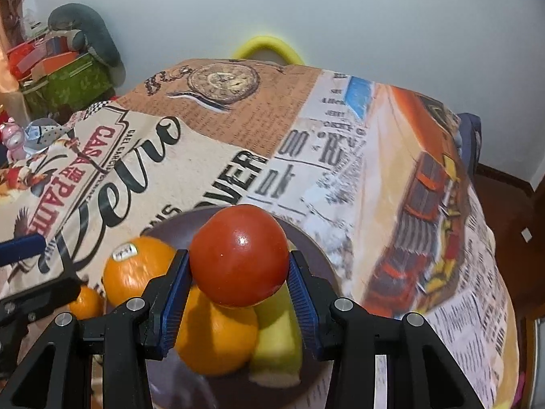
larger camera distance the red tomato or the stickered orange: The stickered orange
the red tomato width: 46 millimetres
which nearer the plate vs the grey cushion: The plate
